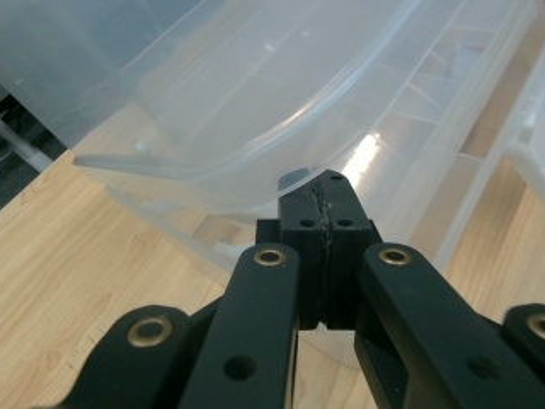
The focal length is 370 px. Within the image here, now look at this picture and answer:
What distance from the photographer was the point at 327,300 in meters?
0.090

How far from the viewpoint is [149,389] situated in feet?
0.161

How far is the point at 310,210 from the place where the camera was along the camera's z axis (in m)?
0.095

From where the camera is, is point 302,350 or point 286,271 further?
point 302,350

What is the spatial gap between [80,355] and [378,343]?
0.257 m

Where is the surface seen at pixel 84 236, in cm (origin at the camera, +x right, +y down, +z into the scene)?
(-16.6, 2.8, 33.0)

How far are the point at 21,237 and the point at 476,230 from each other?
38.6cm

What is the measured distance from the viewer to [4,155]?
1.589 m

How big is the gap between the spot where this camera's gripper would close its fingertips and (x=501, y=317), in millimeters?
170

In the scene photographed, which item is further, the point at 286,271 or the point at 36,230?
the point at 36,230

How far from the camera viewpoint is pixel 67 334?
27.7cm

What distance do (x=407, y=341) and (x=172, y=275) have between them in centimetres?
24.9

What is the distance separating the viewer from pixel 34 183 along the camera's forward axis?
390 millimetres

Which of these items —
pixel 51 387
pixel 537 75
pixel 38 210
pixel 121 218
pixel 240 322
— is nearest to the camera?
pixel 240 322

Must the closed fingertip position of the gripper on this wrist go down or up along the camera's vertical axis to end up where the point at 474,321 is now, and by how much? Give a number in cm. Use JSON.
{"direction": "down", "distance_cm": 1.6}

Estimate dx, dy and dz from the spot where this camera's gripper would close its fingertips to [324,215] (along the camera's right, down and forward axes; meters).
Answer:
(0.000, 0.001, -0.017)

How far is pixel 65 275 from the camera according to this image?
31.0 centimetres

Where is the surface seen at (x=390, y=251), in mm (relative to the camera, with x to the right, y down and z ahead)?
(25, 10, 78)

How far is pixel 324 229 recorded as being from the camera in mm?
88

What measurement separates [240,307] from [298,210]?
1.52 inches

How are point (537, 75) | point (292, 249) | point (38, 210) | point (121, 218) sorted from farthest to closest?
1. point (38, 210)
2. point (121, 218)
3. point (537, 75)
4. point (292, 249)

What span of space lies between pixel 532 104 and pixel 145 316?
0.636 ft

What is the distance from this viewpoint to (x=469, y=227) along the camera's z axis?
0.814 feet

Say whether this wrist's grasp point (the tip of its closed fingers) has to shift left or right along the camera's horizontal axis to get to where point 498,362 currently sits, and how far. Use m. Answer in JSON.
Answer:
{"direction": "right", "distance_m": 0.018}

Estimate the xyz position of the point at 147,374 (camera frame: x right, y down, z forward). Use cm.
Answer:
(-1.7, 2.4, 5.2)

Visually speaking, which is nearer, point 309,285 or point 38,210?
point 309,285

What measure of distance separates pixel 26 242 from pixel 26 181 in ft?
4.430
